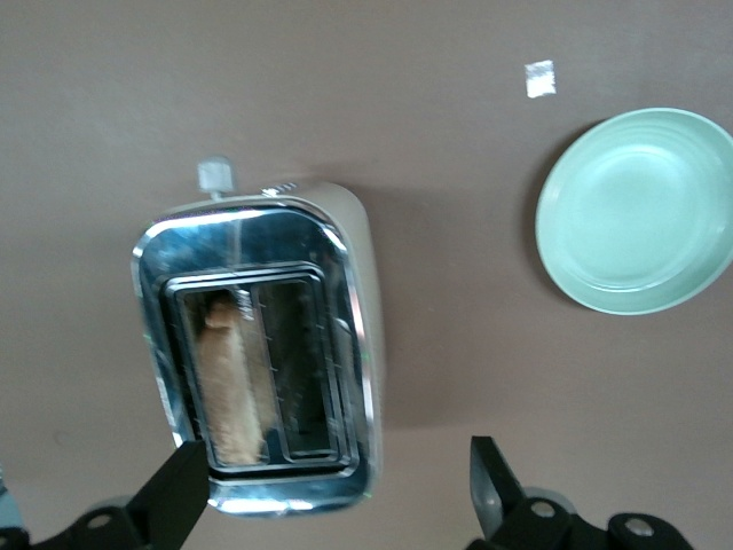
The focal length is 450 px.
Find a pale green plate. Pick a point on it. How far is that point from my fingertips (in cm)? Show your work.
Where the fingertips would meet: pixel (342, 447), depth ~ 16.4 cm
Pale green plate: pixel (635, 226), depth ~ 44.1 cm
Ahead = object depth - fingertip depth = 44.1 - 16.4 = 27.7 cm
Right of the fingertips ~ 27.6 cm
Down from the fingertips ~ -11.6 cm
Distance = sqrt(ahead**2 + right**2 + down**2) = sqrt(27.7**2 + 27.6**2 + (-11.6)**2) = 40.8 cm
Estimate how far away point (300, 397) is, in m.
0.338
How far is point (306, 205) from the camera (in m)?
0.283
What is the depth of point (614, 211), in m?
0.438
